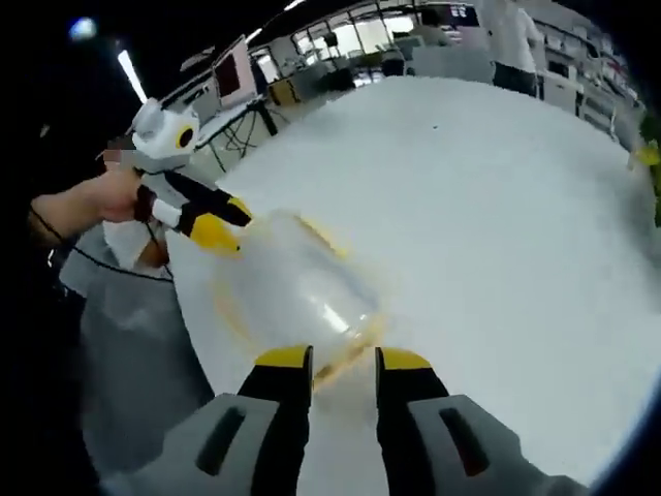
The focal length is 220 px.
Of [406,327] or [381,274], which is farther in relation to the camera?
[381,274]

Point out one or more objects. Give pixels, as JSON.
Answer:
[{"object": "container", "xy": [295, 295]}]

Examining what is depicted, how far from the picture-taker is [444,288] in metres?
0.203

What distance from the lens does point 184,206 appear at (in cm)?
16.5

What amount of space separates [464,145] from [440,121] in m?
0.133

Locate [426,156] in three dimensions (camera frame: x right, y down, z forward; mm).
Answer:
(155, -168, 339)

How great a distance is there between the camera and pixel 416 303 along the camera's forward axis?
0.204 metres

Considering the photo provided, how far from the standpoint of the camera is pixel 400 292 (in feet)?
0.708

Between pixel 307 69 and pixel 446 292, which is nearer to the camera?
pixel 446 292

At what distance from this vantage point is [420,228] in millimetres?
254

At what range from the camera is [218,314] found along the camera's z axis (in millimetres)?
265

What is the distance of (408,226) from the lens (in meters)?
0.262

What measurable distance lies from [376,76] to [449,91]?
4.443 m

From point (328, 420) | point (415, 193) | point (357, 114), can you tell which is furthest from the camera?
point (357, 114)

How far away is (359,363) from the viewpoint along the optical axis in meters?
0.186

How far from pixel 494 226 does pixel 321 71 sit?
5235 mm

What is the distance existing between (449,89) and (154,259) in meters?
1.252

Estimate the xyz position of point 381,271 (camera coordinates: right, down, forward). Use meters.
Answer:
(0.048, 0.022, 0.237)
